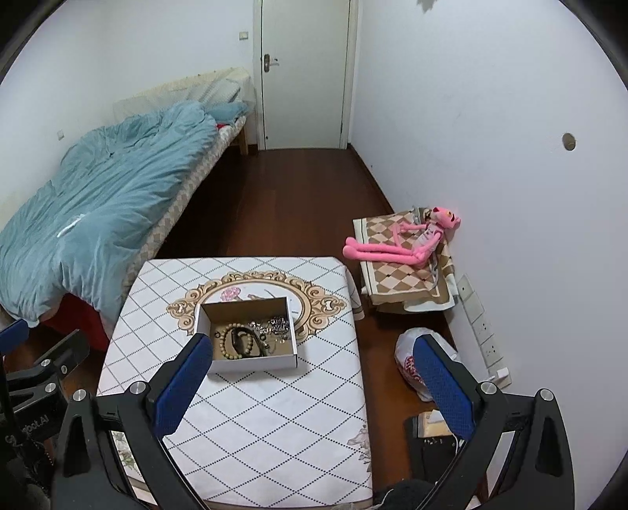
> Camera-to-checkered brown cloth located at (x=396, y=274) range? Reply in plain English.
Roughly 2.9 ft from the viewpoint.
> What's the depth to point (x=333, y=157)? Reply in plain English.
Estimated at 7.3 ft.
> If I'm looking through this camera, how far away is point (x=334, y=170)? Reply in plain English.
Its depth is about 6.6 ft.
> In this picture, how far from the camera is point (x=282, y=184)? Reply in plain English.
It's about 5.9 ft away.
> What is the distance between the dark wooden floor located at (x=298, y=196) and point (x=334, y=370), measured point to point? Reply in plain English.
About 4.8 ft, straight-line.
